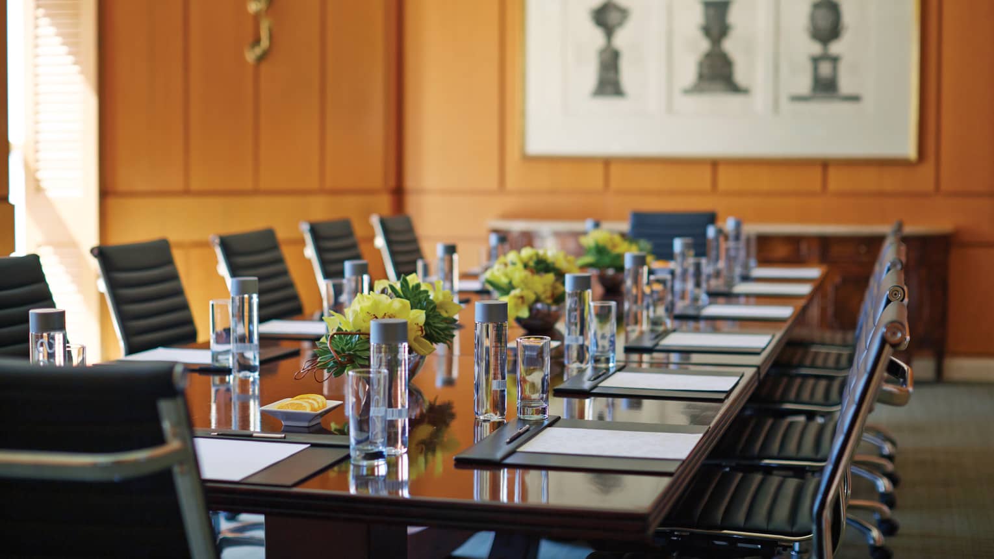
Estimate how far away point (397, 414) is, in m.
2.03
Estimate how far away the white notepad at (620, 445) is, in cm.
207.0
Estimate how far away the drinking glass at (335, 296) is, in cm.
363.3
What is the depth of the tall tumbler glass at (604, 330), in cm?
302.7
